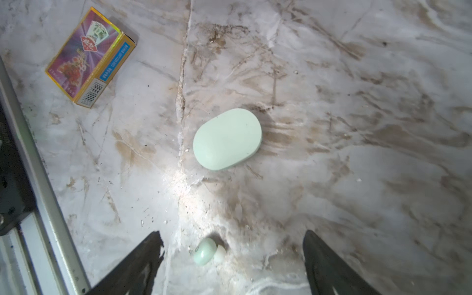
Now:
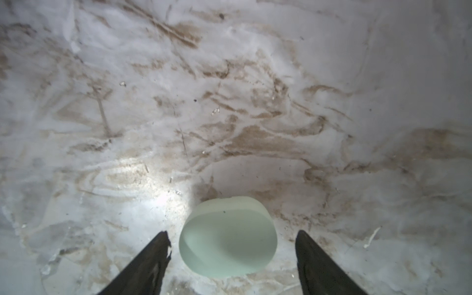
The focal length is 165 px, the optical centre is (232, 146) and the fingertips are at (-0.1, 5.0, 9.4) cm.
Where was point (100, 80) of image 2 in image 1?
[280, 66]
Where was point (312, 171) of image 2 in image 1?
[450, 180]
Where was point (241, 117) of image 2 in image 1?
[386, 115]
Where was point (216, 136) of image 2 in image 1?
[360, 125]
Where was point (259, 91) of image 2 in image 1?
[406, 99]
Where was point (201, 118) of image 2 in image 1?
[350, 108]
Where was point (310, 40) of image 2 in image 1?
[461, 72]
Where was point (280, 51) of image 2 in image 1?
[431, 75]
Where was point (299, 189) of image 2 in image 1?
[433, 192]
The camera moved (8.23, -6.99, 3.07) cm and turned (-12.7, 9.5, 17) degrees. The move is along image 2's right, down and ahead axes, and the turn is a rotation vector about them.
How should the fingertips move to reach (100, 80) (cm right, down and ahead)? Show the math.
Same point in image 1: (280, 66)
Lens distortion: small
With the camera's turn undone = (280, 66) rotated by (12.7, -9.5, -17) degrees = (223, 9)
Disparity in x = 223 - 100 = 123 px
Pixels from centre = 223 - 232 = -9 px
Depth = (focal length × move right - pixels from centre × move ahead) / disparity = (165 × 8.23 - (-9) × 3.07) / 123 = (1357.95 - (-27.63)) / 123 = 1385.58 / 123 = 11.3 cm
Right of the camera ≈ -9.1 cm
Down from the camera ≈ -4.2 cm
From the fingertips = (right, down, depth) - fingertips = (-9.1, -4.2, 11.3) - (-0.1, 5.0, 9.4) = (-9.0, -9.2, 1.9) cm
Between the fingers? no
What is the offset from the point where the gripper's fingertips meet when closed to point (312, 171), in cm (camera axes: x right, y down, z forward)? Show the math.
Same point in image 1: (450, 180)
Lens distortion: small
With the camera's turn undone = (450, 180) rotated by (12.7, -9.5, -17) degrees = (387, 90)
Disparity in y = 90 - 171 = -81 px
Pixels from centre = 90 - 146 = -56 px
Depth = (focal length × move down - pixels from centre × move ahead) / disparity = (165 × (-6.99) - (-56) × 3.07) / (-81) = (-1153.35 - (-171.92)) / (-81) = -981.43 / (-81) = 12.1 cm
Right of the camera = (x - centre x) × depth / focal length = (312 - 232) × 12.1 / 165 = 5.9 cm
Down from the camera = (y - centre y) × depth / focal length = (171 - 146) × 12.1 / 165 = 1.8 cm
From the fingertips = (right, down, depth) - fingertips = (5.9, 1.8, 12.1) - (-0.1, 5.0, 9.4) = (6.0, -3.2, 2.7) cm
Between the fingers? no
